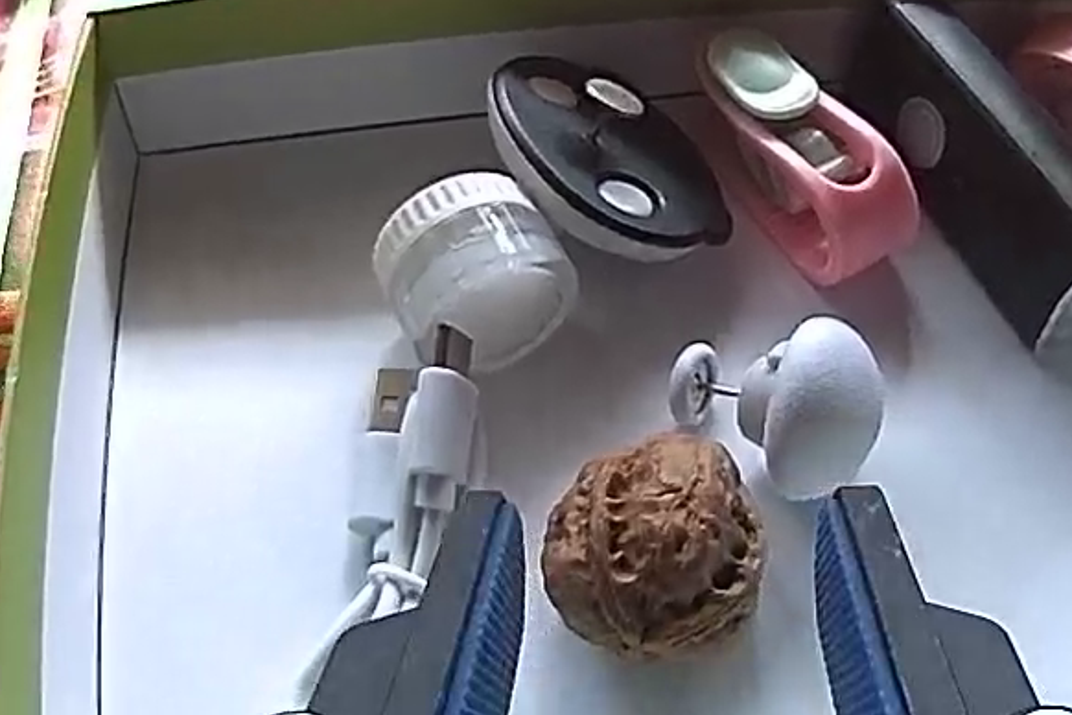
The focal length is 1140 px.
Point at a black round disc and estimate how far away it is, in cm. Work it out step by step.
Location: (603, 153)
Edges: (507, 63), (693, 249)
Size in the image = √((693 - 507)² + (249 - 63)²) = 263 px
Real size ≈ 4.5 cm
Depth = focal length · real size / size in the image = 1140 · 4.5 / 263 = 19.5 cm
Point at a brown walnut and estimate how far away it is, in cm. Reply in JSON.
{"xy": [658, 544], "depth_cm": 13.0}
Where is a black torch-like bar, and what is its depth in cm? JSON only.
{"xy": [1008, 181], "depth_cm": 18.2}
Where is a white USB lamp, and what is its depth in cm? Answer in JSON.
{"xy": [474, 264], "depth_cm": 16.1}
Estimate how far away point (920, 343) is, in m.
0.187
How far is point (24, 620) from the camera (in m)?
0.116
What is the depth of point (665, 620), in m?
0.131
